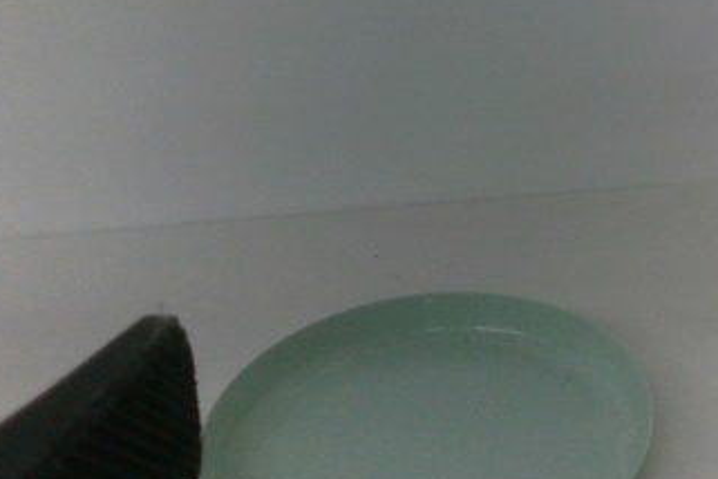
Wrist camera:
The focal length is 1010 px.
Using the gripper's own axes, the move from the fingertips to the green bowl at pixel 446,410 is 10 millimetres left, 209 millimetres down and 283 millimetres forward.
